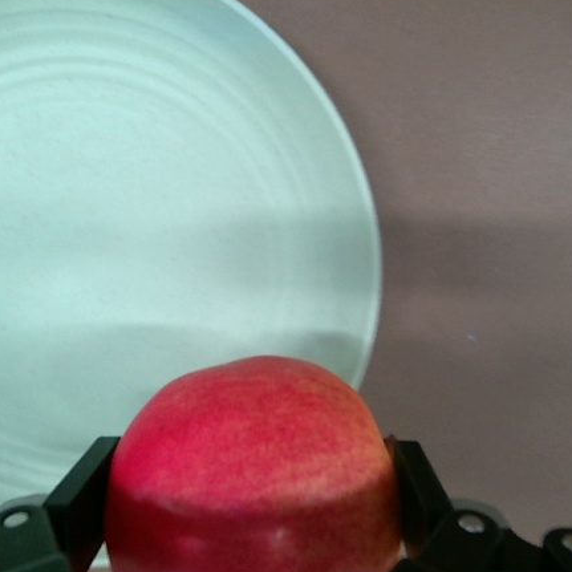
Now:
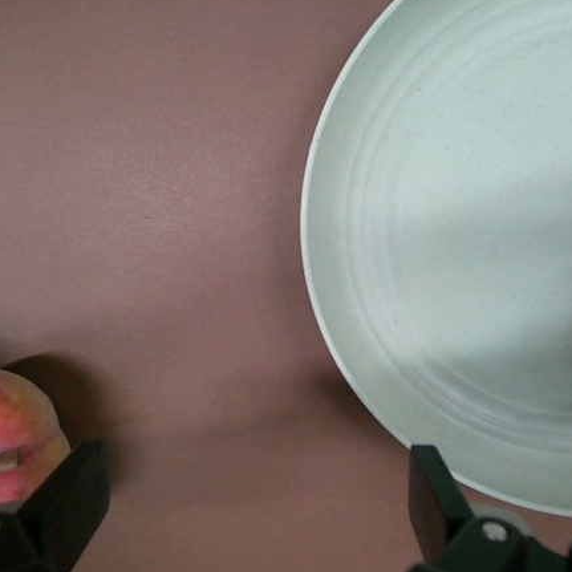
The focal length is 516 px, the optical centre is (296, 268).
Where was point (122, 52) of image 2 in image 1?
out of view
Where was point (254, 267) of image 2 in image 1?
out of view
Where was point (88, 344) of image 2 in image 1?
out of view
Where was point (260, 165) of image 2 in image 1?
out of view
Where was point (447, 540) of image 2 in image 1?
on the gripper
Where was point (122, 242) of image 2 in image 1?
out of view
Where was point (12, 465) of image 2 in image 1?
out of view
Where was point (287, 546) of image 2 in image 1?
out of view
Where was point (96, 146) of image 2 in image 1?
out of view
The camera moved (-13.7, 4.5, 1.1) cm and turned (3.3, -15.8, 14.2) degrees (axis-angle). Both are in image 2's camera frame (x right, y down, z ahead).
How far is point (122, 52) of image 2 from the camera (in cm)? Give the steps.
Match in image 1: out of view, so can't triangulate
Depth ≈ 23.3 cm
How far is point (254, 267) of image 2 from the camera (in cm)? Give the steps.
Match in image 1: out of view, so can't triangulate
Depth ≈ 23.5 cm
